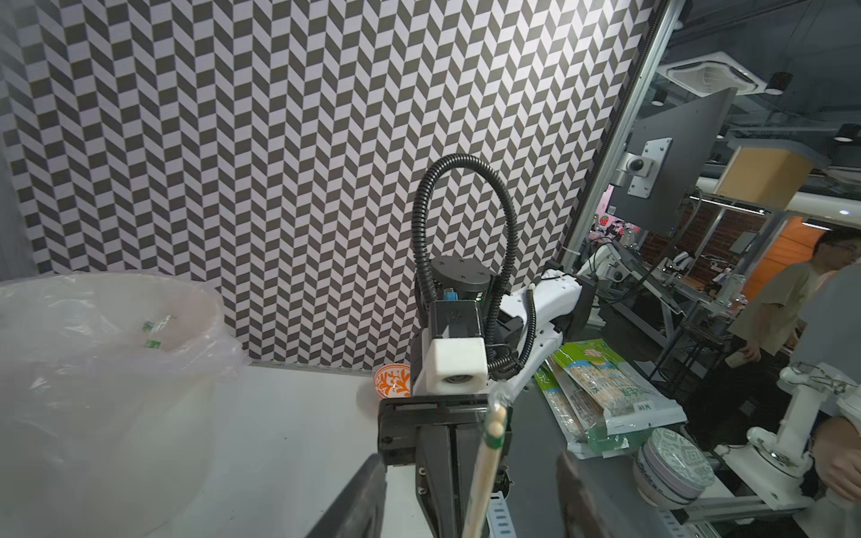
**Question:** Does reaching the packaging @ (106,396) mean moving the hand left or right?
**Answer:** Left!

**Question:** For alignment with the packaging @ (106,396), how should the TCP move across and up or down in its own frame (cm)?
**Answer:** 28 centimetres left, then 9 centimetres down.

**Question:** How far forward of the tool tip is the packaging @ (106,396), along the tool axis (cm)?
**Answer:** Roughly 12 centimetres.

